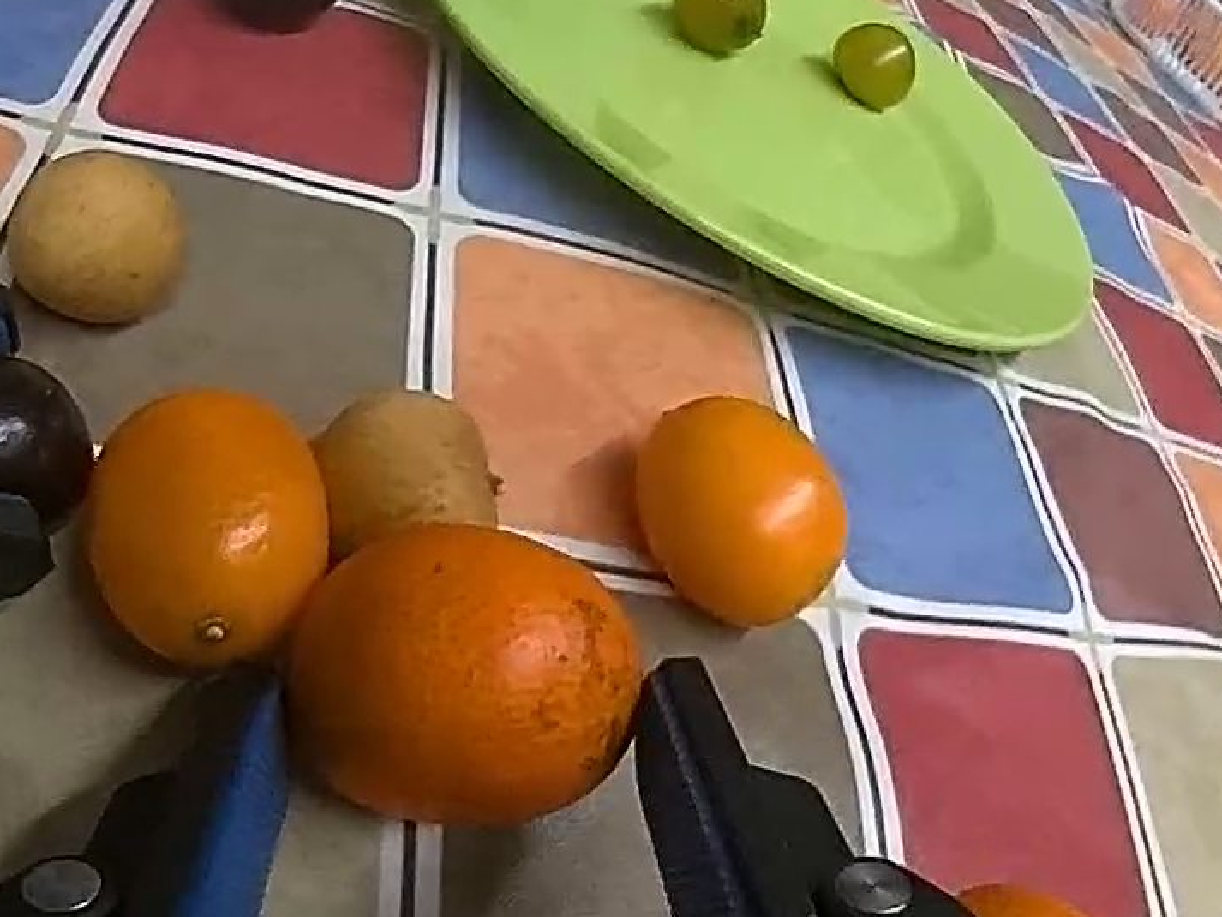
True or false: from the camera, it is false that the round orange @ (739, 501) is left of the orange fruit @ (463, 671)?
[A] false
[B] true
[B] true

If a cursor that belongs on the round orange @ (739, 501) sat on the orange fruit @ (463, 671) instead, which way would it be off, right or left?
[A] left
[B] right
[A] left

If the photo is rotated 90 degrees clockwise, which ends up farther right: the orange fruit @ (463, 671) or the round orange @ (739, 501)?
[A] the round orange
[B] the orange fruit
[A] the round orange

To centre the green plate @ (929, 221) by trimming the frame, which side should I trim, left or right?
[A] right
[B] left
[B] left

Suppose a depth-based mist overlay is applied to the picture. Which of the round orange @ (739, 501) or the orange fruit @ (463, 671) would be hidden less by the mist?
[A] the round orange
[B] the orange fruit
[B] the orange fruit

